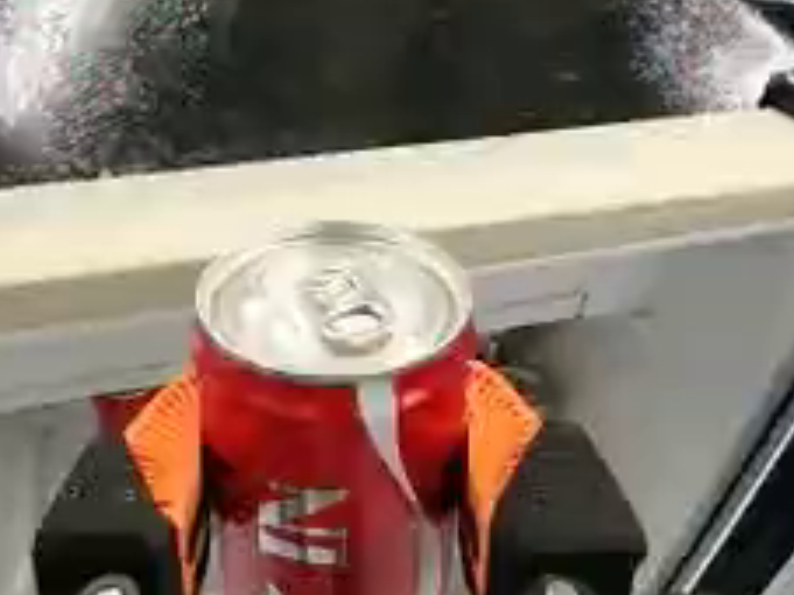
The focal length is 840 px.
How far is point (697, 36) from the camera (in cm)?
40.2
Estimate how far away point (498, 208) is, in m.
0.295
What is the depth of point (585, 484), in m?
0.150
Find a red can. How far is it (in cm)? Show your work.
Position in the image: (344, 561)
Endpoints: (218, 469), (449, 469)
Apparent span = 449 − 218 = 231 px
Physical span ≈ 4.5 cm
Distance from the camera = focal length × physical span ÷ apparent span = 840 × 4.5 ÷ 231 = 16.4 cm
